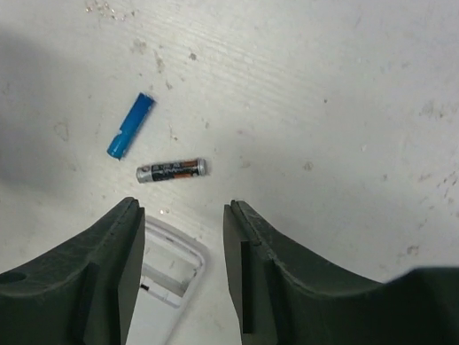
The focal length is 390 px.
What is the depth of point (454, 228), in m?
0.219
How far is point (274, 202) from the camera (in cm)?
23.2
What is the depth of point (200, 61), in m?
0.230
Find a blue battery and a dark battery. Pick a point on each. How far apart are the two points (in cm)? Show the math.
Blue battery: pixel (144, 101), depth ~ 23.0 cm
Dark battery: pixel (155, 172), depth ~ 23.1 cm
Gap in the image plane ~ 4.3 cm
Depth gap = 23.1 - 23.0 = 0.1 cm
Distance = sqrt(gap in the image plane**2 + depth gap**2) = sqrt(4.3**2 + 0.1**2) = 4.3 cm
